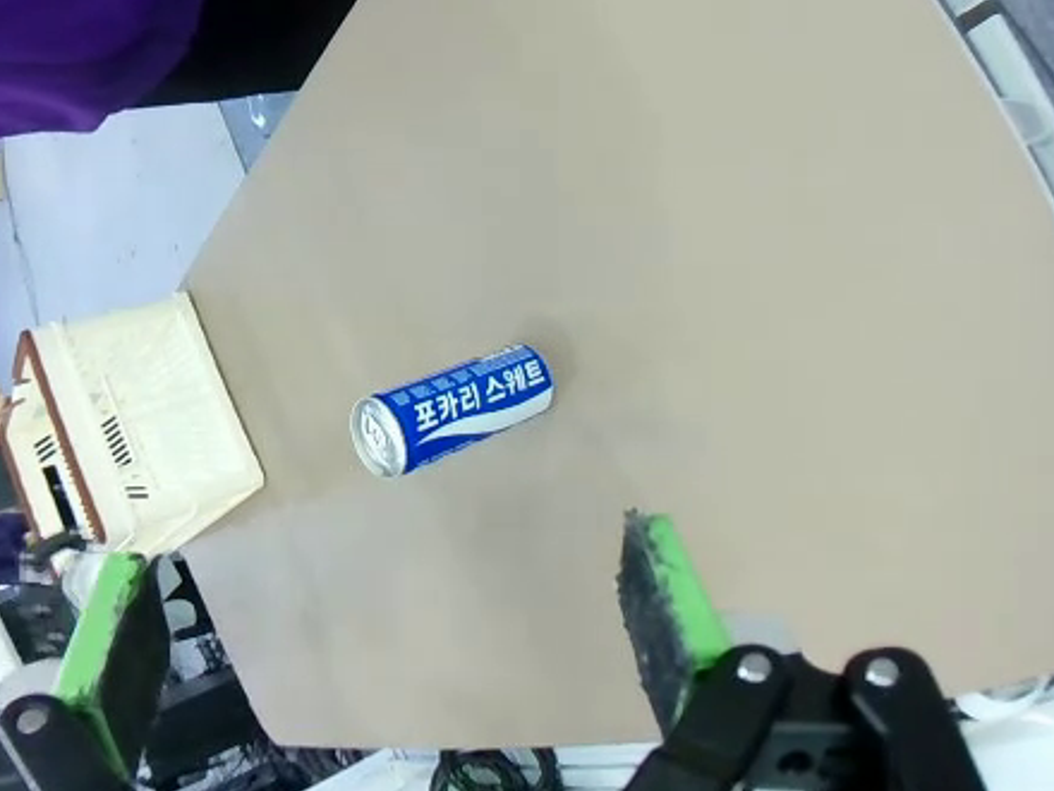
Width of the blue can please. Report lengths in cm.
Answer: Around 4.9 centimeters
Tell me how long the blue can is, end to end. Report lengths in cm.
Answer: Around 13.9 centimeters
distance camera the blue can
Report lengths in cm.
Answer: Around 52.1 centimeters
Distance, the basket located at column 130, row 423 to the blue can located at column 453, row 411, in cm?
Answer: Around 50.9 centimeters
